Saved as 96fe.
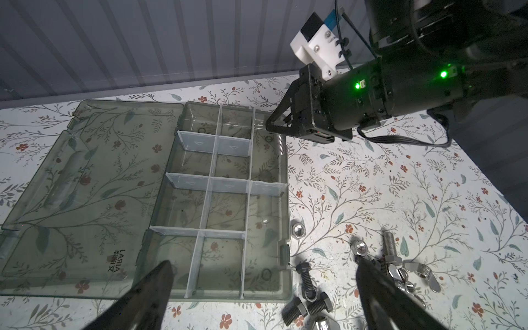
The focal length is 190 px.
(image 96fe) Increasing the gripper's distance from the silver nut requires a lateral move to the left.
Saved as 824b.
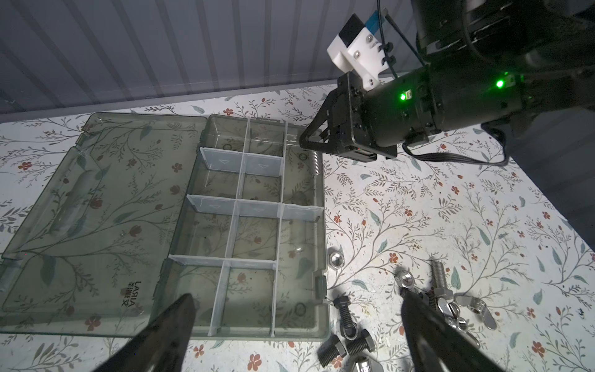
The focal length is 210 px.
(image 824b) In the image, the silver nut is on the right.
